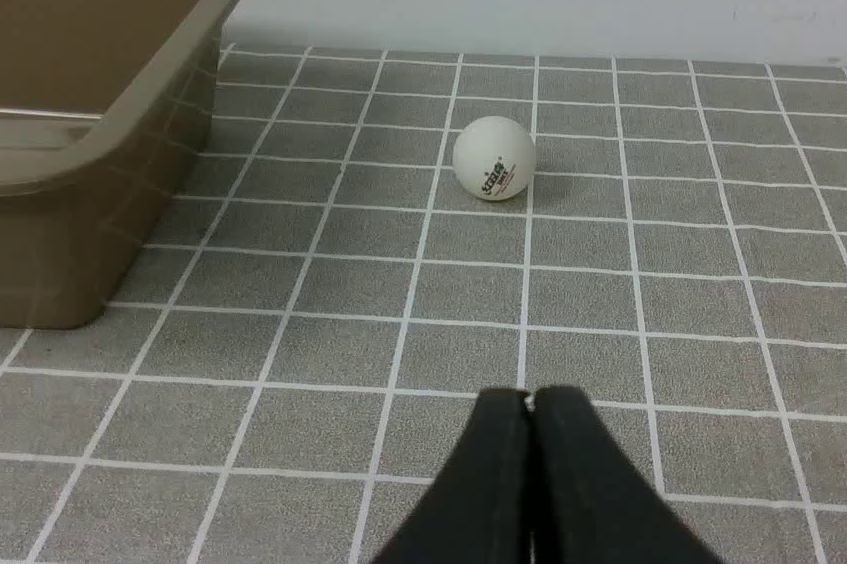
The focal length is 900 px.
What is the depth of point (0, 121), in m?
0.495
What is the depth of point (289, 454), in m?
0.323
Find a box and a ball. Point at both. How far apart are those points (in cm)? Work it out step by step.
Box: at (93, 153), depth ≈ 30.3 cm
Ball: at (494, 157), depth ≈ 43.8 cm
Gap in the image plane ≈ 13.2 cm
Depth gap = 43.8 - 30.3 = 13.5 cm
Distance = sqrt(gap in the image plane^2 + depth gap^2) = sqrt(13.2^2 + 13.5^2) = 18.9 cm
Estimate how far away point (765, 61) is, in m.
0.597
